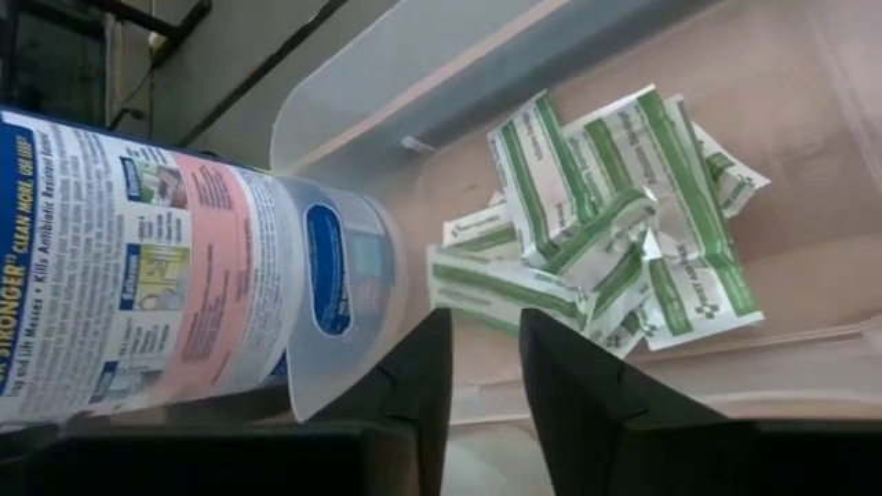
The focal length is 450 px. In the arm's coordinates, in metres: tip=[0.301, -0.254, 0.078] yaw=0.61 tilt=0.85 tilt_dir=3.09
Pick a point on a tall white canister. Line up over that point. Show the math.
Tall white canister: pixel (181, 262)
Going straight down, the gripper lands at: (602, 316)
Error right in the image ≈ -0.099 m
Error up in the image ≈ 0.018 m
Image right, in the arm's axes = (cos(yaw), sin(yaw)) = (cos(0.61), sin(0.61)) = (0.820, 0.573)
Image up, in the arm's axes = (-sin(yaw), cos(yaw)) = (-0.573, 0.820)
Move = error right × image right + error up × image up = -0.099 × (0.820, 0.573) + 0.018 × (-0.573, 0.820) = (-0.091, -0.042) m
Goal = tip + move = (0.301, -0.254) + (-0.091, -0.042) = (0.210, -0.296) m
Distance to move = √((-0.091)² + (-0.042)²) = 0.100 m
Already lined up (within 0.02 m)? 0.100 ≥ 0.02, so no
